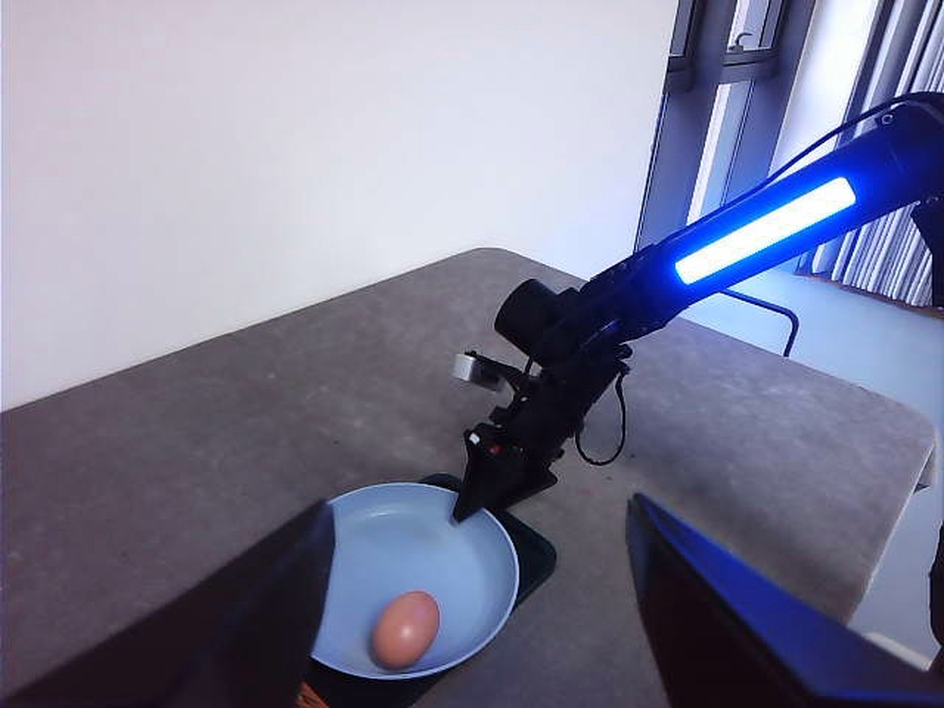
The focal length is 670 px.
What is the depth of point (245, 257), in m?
0.90
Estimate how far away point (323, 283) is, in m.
1.03
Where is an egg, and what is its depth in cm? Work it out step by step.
Location: (404, 630)
Edge pixels: (379, 664), (431, 596)
Apparent span = √((431 - 379)² + (664 - 596)²) = 86 px
True span ≈ 6.2 cm
Distance = focal length × true span / apparent span = 670 × 6.2 / 86 = 48.3 cm
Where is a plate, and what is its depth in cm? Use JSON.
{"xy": [428, 546], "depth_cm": 61.4}
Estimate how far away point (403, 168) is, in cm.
105.5
